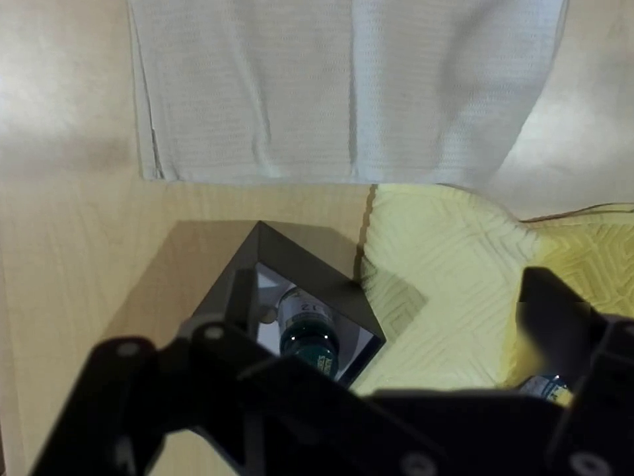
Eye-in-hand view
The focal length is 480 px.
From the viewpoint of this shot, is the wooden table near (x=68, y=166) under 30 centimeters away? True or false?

false

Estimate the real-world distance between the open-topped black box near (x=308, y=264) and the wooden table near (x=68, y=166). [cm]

22.8 centimeters

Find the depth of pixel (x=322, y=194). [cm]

44.9 centimeters

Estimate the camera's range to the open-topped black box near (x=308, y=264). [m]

0.423 meters

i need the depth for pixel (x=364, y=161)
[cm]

43.0 centimeters

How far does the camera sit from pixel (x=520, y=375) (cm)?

51.5 centimeters

